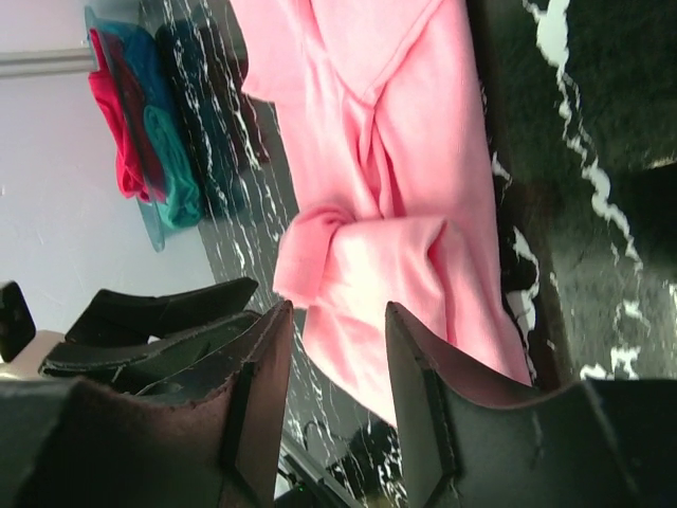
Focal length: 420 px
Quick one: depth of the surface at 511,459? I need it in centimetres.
The camera sees the surface at 511,459 at a depth of 4.8 centimetres.
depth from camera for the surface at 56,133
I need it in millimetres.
The camera is separated from the surface at 56,133 by 709 millimetres.
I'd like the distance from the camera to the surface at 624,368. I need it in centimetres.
From the lens, the surface at 624,368 is about 14.8 centimetres away.
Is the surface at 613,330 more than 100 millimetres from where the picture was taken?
yep
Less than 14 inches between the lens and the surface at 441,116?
yep
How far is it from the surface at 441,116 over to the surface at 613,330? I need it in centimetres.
The 3D distance between the surface at 441,116 and the surface at 613,330 comes to 10.4 centimetres.
